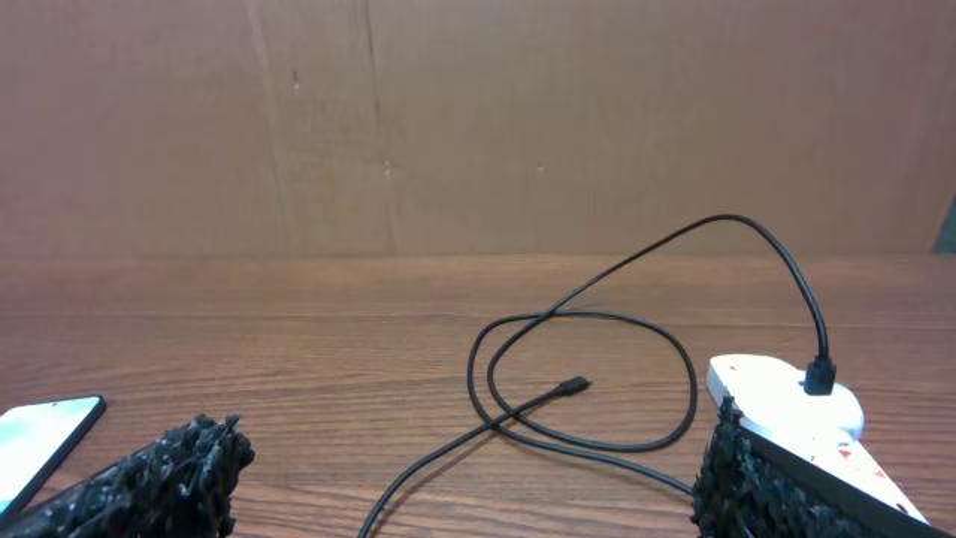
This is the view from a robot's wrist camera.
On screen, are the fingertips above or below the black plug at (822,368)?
The fingertips appear below the black plug at (822,368) in the camera image.

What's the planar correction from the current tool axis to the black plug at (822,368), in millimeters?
The alignment correction needed for the black plug at (822,368) in gripper coordinates is 202 millimeters right and 99 millimeters down.

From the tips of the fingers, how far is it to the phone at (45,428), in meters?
The phone at (45,428) is located 0.43 meters from the end effector's fingertips.

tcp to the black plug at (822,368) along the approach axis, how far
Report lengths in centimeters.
Moving straight along its axis, the tool tip reaches the level of the black plug at (822,368) after 16 centimeters.

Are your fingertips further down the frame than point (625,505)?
No.

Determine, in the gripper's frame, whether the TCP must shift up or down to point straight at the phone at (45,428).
For pointing at the phone at (45,428), the required vertical shift in the tool frame is down.

